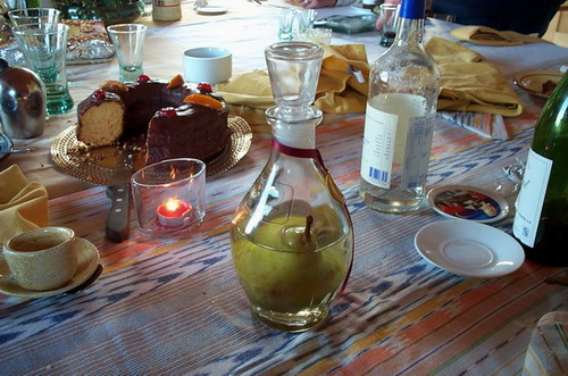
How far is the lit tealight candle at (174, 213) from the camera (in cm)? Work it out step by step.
Edges: (156, 211), (191, 211)
True span ≈ 4.6 cm
Span in pixels = 191 − 156 = 35 px
Focal length ≈ 540 px
Distance = focal length × true span / span in pixels = 540 × 4.6 / 35 = 71.0 cm
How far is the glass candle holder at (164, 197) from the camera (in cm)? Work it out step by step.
Edges: (167, 159), (167, 237)
True span ≈ 10.3 cm
Span in pixels = 237 − 159 = 78 px
Distance = focal length × true span / span in pixels = 540 × 10.3 / 78 = 71.3 cm
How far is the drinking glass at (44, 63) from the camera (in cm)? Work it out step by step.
Edges: (45, 23), (51, 115)
True span ≈ 18.7 cm
Span in pixels = √((51 − 45)² + (115 − 23)²) = 92 px
Distance = focal length × true span / span in pixels = 540 × 18.7 / 92 = 109.8 cm
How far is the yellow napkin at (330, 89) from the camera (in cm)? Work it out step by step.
Edges: (215, 92), (369, 75)
True span ≈ 32.8 cm
Span in pixels = √((369 − 215)² + (92 − 75)²) = 155 px
Distance = focal length × true span / span in pixels = 540 × 32.8 / 155 = 114.3 cm
